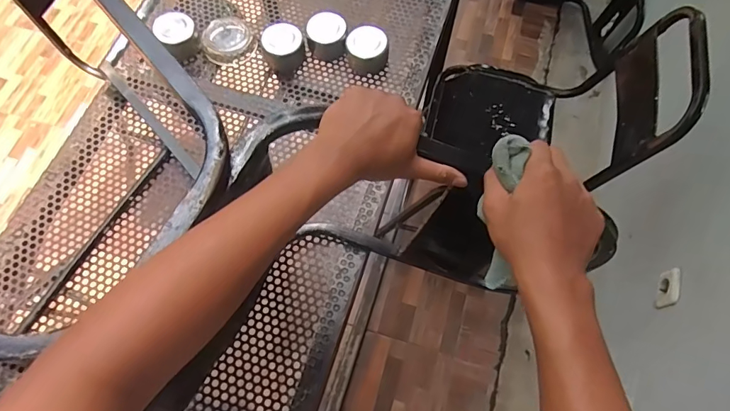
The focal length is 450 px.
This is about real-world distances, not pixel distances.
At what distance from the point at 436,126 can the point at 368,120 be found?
2.514 ft

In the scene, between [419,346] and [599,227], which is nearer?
[599,227]

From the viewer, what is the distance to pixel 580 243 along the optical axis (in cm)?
35.1

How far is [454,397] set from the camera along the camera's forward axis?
1339 millimetres

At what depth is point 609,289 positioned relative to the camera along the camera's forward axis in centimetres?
118.6

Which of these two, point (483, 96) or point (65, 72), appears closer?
point (483, 96)

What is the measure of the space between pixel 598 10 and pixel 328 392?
1814mm

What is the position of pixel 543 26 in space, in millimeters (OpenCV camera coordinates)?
(742, -745, 1862)

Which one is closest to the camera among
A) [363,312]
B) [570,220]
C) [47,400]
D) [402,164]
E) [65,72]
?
[47,400]

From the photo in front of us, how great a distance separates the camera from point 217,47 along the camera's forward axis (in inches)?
35.59

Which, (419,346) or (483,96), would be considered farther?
(419,346)

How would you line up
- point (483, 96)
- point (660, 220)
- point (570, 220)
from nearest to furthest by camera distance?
point (570, 220) < point (660, 220) < point (483, 96)

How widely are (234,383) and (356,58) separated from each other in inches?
23.90

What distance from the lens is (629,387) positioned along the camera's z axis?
3.289 ft

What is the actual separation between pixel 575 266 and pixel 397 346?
3.702 ft

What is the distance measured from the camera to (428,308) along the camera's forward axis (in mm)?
1438

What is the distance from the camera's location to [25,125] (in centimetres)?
178.6

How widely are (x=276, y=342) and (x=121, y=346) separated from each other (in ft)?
1.473

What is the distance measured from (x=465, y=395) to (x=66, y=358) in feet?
4.205

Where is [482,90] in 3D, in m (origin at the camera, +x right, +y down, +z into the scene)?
(0.314, -0.309, 1.198)

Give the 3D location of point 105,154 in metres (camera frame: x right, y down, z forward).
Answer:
(-0.497, -0.099, 0.858)

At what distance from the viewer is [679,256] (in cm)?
97.3

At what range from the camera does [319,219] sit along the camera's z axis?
76.2 centimetres
